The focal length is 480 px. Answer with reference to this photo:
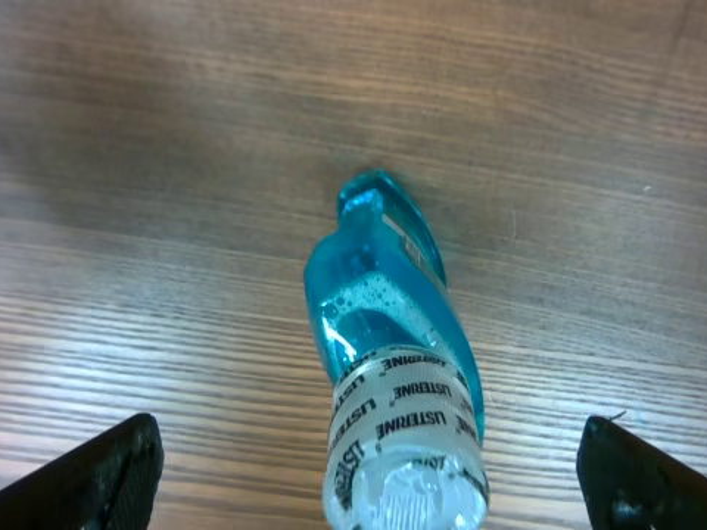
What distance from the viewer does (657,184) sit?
0.764ft

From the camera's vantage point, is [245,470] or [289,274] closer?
[289,274]

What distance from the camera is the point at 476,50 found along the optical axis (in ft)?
0.714

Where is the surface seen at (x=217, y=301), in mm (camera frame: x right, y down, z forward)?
(-75, 20, 267)

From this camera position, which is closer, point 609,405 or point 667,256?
point 667,256

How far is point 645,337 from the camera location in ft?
0.856

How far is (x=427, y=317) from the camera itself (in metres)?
0.118

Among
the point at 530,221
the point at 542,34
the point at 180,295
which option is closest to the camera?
the point at 542,34

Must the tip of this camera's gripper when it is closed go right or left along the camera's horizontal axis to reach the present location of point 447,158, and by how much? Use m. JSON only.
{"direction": "right", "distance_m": 0.043}

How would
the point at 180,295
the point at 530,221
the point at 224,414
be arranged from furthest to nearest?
1. the point at 224,414
2. the point at 180,295
3. the point at 530,221

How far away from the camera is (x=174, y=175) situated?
245 millimetres

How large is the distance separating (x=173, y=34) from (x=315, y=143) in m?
0.082

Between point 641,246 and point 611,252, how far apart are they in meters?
0.015

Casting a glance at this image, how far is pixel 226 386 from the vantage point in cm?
28.6

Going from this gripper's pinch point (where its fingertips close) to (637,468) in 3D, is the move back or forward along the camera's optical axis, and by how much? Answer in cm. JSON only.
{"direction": "back", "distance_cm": 2.2}

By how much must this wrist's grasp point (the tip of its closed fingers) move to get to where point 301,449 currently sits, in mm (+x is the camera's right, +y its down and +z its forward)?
(-35, 81, 204)

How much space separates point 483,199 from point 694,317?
0.138m

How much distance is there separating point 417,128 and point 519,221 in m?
0.071

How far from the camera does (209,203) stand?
0.249 meters

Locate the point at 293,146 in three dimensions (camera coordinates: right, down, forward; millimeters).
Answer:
(-29, -59, 237)

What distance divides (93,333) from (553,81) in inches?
11.03

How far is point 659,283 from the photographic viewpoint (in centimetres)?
25.0

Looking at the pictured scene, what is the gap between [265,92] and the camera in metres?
0.229

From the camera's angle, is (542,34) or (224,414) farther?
(224,414)

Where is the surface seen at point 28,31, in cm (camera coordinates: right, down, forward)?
(-15.2, -10.9, 22.6)

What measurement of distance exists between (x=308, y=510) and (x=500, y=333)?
6.87 inches

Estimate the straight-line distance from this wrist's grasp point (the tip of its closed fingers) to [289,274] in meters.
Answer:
0.172
